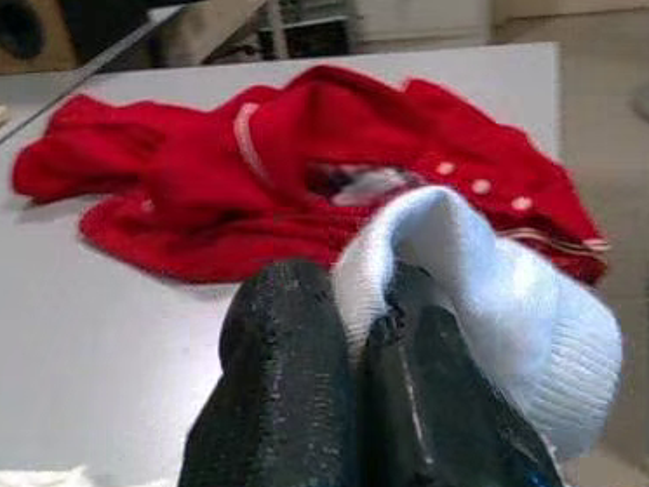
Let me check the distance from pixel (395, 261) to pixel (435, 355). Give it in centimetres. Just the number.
1.9

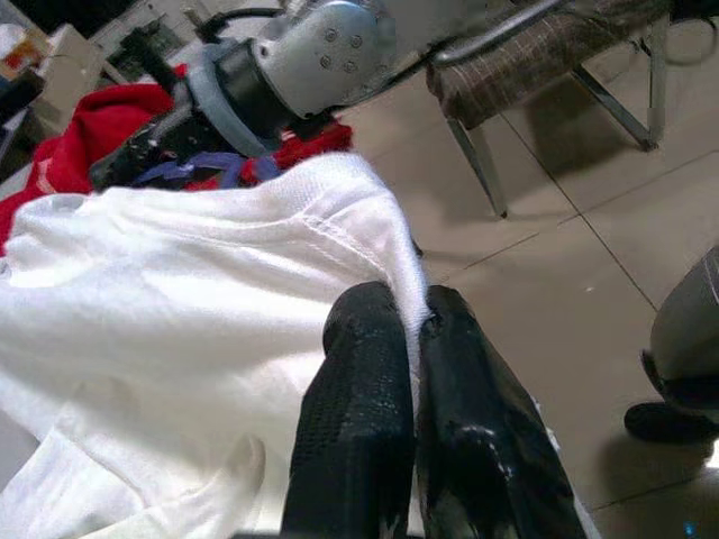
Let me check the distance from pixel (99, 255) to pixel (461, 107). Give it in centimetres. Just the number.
84.4

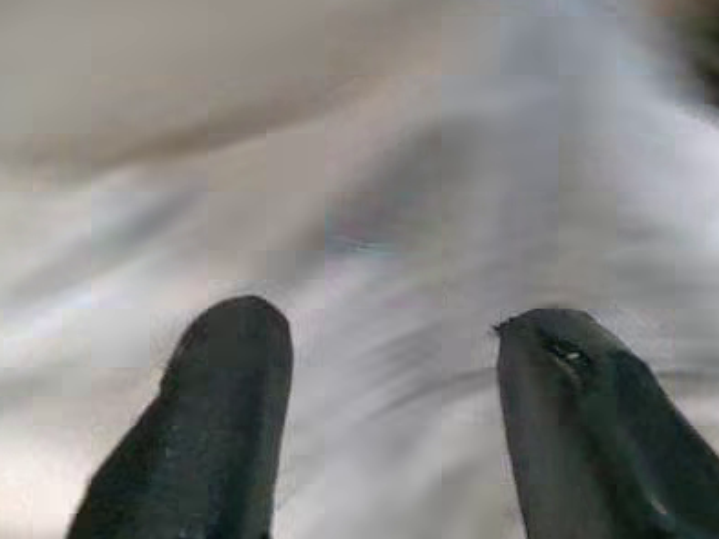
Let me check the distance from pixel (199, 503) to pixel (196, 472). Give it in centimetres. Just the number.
0.3

